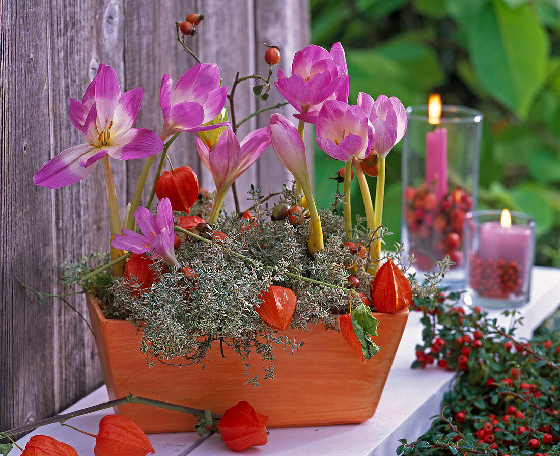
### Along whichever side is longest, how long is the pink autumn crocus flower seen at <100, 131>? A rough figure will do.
11cm.

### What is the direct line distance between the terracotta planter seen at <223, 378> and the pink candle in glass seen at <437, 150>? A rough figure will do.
53cm.

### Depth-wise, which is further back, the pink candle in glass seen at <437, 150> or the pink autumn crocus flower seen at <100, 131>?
The pink candle in glass.

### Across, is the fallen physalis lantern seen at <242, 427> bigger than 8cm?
No.

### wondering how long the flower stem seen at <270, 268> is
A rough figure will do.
17cm.

